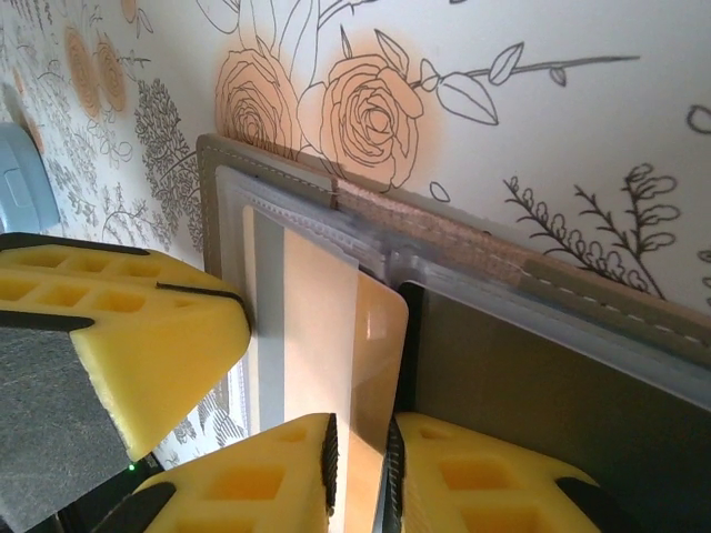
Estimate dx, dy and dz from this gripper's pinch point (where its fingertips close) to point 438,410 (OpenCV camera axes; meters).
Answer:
(0.014, -0.008, -0.009)

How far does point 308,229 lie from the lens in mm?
95

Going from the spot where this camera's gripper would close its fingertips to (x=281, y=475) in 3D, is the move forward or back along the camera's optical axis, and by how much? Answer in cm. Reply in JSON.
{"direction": "back", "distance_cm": 2.6}

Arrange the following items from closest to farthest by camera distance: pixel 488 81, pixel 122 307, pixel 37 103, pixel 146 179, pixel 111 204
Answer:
pixel 488 81
pixel 122 307
pixel 146 179
pixel 111 204
pixel 37 103

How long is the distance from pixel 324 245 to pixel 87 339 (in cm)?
5.1

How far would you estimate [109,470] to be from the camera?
99mm

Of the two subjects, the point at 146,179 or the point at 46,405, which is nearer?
the point at 46,405

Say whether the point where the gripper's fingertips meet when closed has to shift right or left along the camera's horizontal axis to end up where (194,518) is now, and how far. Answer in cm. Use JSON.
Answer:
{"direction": "left", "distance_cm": 2.3}

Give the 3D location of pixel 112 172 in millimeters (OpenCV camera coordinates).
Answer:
(-123, -47, 215)

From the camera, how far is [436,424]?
0.267 ft

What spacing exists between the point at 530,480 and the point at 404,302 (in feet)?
0.110

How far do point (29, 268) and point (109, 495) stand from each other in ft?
1.217

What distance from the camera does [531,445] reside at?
0.236 ft

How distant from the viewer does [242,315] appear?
0.118m

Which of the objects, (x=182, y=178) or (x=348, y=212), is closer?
(x=348, y=212)

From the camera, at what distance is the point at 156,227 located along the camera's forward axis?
0.192 meters

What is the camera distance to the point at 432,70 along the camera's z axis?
0.069 meters

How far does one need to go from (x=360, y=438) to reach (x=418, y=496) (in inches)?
1.38

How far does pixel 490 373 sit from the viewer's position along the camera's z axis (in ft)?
0.240

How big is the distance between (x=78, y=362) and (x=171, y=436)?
0.261 metres

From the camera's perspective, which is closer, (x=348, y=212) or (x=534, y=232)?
(x=534, y=232)

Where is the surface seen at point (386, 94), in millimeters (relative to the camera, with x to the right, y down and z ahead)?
(5, -31, 78)

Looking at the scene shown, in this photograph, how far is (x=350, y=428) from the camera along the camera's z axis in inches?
3.90

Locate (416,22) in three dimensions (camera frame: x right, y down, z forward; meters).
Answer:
(0.009, -0.039, 0.069)

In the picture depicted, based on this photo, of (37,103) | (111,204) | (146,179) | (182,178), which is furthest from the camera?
(37,103)

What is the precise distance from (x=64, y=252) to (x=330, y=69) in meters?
0.091

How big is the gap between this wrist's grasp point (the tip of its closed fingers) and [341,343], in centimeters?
1.9
